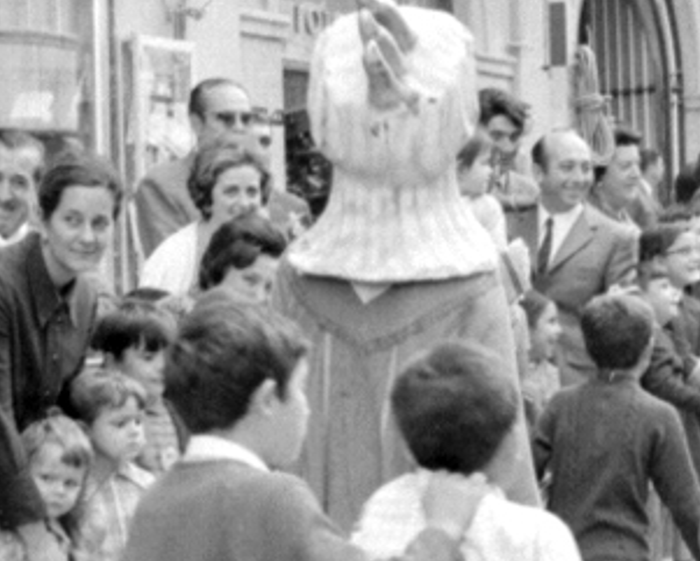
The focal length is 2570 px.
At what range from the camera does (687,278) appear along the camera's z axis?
9250 millimetres

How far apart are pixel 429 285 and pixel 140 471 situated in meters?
1.78

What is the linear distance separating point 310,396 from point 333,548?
1.07 m

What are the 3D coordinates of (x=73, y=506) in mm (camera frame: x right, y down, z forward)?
(-653, 532, 6053)

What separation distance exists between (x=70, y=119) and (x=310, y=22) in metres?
2.66

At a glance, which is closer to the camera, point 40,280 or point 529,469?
point 529,469

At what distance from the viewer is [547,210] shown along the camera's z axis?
9026 millimetres

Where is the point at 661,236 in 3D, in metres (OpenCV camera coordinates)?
(1.11, -0.16, 9.21)

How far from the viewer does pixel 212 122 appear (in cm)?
795

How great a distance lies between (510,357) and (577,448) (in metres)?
2.39

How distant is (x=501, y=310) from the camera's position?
4.80 m

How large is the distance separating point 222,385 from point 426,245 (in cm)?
96

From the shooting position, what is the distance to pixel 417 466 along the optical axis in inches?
177

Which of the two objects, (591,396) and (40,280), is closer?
(40,280)

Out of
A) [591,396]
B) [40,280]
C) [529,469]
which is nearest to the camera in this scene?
[529,469]

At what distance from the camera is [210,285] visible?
6.37m

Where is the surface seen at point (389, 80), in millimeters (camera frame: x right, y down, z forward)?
(72, -366, 4713)

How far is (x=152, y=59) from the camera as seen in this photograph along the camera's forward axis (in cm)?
1170

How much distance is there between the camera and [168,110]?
11.8 meters

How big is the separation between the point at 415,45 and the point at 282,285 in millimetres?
514

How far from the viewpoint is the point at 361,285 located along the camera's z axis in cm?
475

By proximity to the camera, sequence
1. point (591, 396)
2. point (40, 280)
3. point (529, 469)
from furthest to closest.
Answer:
point (591, 396)
point (40, 280)
point (529, 469)
